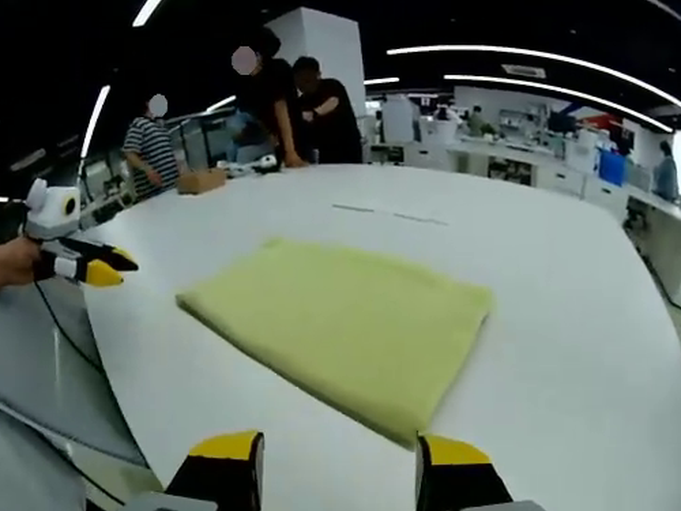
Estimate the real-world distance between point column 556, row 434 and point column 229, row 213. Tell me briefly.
Estimated: 81.6cm.
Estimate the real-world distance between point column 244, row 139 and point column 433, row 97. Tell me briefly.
Estimated: 463.1cm.
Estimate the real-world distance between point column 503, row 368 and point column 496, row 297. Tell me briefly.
Estimated: 11.6cm.
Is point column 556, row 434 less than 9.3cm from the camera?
No.
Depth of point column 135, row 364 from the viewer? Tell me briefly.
Close to 24.5cm.
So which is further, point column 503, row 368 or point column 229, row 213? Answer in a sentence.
Point column 229, row 213 is further away.
